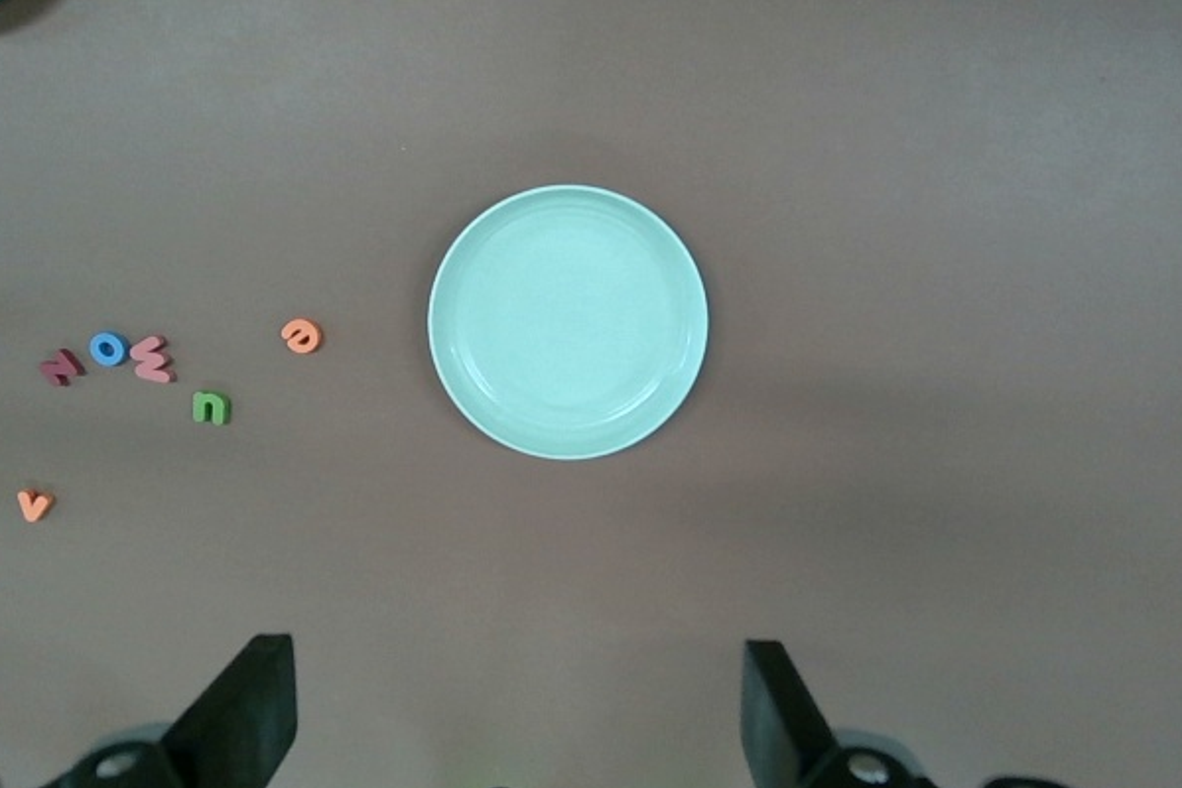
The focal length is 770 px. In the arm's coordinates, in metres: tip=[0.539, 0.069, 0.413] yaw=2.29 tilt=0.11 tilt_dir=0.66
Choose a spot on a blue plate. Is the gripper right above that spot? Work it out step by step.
Blue plate: pixel (568, 298)
Spot straight below the gripper: (559, 334)
Error right in the image: about 0.007 m
Error up in the image: about 0.026 m
Image right, in the arm's axes = (cos(yaw), sin(yaw)) = (cos(2.29), sin(2.29)) = (-0.659, 0.752)
Image up, in the arm's axes = (-sin(yaw), cos(yaw)) = (-0.752, -0.659)
Move = error right * image right + error up * image up = 0.007 * (-0.659, 0.752) + 0.026 * (-0.752, -0.659) = (-0.024, -0.012) m
Target = tip + move = (0.539, 0.069) + (-0.024, -0.012) = (0.515, 0.057) m
Length of the move = sqrt((-0.024)^2 + (-0.012)^2) = 0.027 m
Lined up (within 0.02 m)? 0.027 >= 0.02, so no
